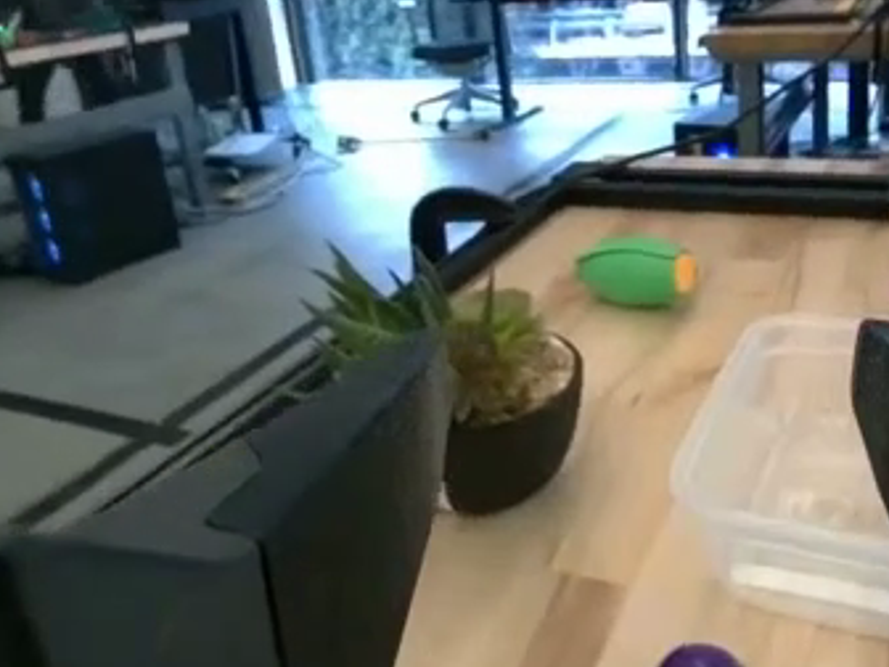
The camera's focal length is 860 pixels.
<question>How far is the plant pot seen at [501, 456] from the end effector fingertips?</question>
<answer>282 mm</answer>
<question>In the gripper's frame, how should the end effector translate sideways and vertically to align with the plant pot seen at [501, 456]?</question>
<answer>40 mm left / 171 mm down</answer>
